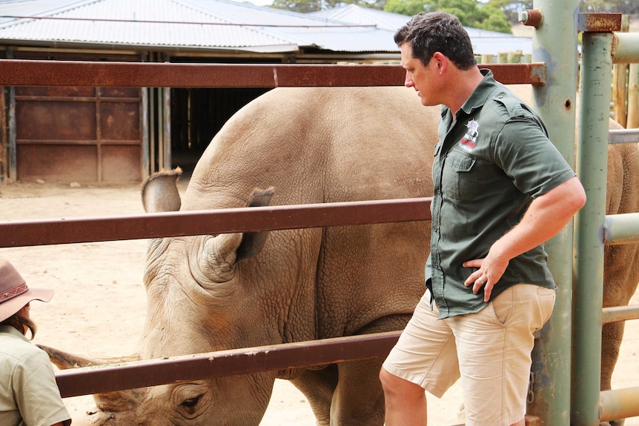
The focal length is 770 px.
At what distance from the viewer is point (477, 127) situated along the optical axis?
2.26m

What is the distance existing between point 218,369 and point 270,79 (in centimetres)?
102

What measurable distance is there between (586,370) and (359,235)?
50.9 inches

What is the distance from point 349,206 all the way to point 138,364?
91 centimetres

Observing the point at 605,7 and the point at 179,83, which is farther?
the point at 605,7

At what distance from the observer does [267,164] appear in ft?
12.6

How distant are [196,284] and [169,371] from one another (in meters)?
0.95

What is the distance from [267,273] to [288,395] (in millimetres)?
2224

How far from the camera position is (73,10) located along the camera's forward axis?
1861 cm

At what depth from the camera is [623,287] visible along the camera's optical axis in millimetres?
4766

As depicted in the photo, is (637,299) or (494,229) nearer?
(494,229)

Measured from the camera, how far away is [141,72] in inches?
99.3

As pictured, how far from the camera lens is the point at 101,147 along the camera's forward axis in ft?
53.9

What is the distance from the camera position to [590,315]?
9.84ft

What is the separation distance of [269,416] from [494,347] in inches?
126

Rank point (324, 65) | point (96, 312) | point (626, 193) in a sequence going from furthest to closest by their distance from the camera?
point (96, 312) > point (626, 193) > point (324, 65)

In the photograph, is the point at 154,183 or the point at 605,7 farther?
the point at 605,7

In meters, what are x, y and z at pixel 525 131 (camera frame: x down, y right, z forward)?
(-0.23, 0.57, 2.15)

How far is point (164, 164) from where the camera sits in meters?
16.7

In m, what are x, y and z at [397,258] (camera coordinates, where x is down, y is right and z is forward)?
(0.23, 0.39, 3.90)

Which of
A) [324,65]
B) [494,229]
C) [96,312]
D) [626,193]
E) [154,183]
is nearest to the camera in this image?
[494,229]

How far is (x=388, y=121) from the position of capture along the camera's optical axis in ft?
13.4

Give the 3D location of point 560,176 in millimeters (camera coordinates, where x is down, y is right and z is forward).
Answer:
(-99, 657, 2113)
